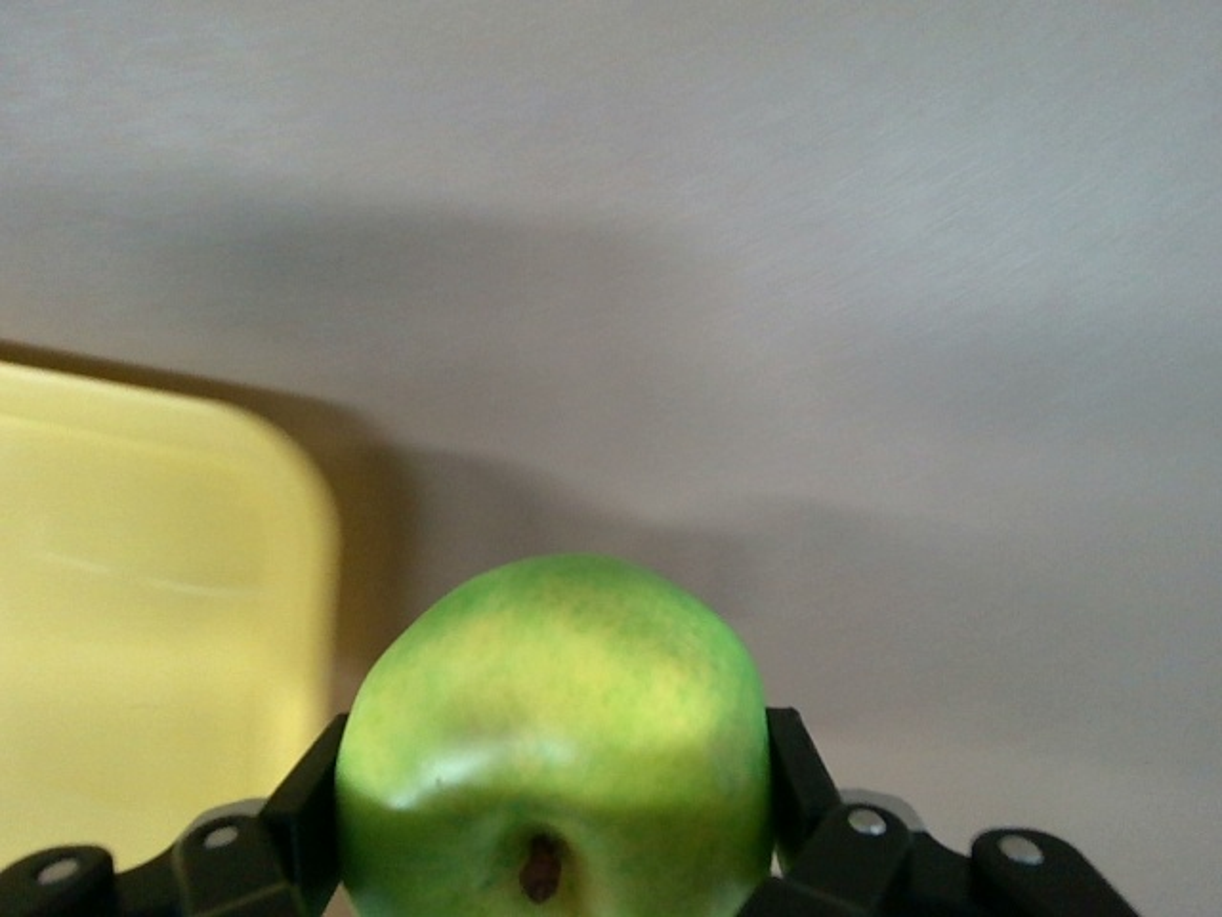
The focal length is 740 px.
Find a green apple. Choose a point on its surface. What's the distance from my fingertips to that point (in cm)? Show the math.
Where the fingertips would meet: pixel (567, 730), depth ≈ 16.4 cm
Green apple: pixel (554, 753), depth ≈ 10.7 cm
Ahead = object depth − fingertip depth = 10.7 − 16.4 = -5.7 cm
Right of the fingertips ≈ 0.2 cm
Down from the fingertips ≈ -1.7 cm
Total distance = √(ahead² + right² + down²) = √((-5.7)² + 0.2² + (-1.7)²) = 6.0 cm
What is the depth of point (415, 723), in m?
0.112
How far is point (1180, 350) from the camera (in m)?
0.211
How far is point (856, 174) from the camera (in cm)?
20.0
